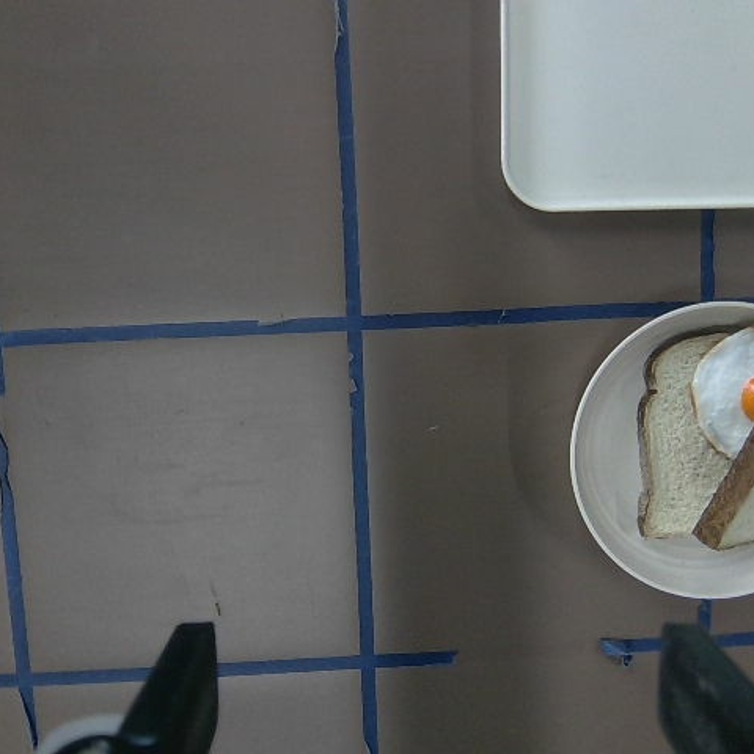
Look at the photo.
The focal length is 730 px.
the plate at [680, 566] left-right relation to gripper: right
range to the bread at [684, 470] from gripper tips: 0.379 m
gripper advance to level with the plate at [680, 566]: 0.332 m
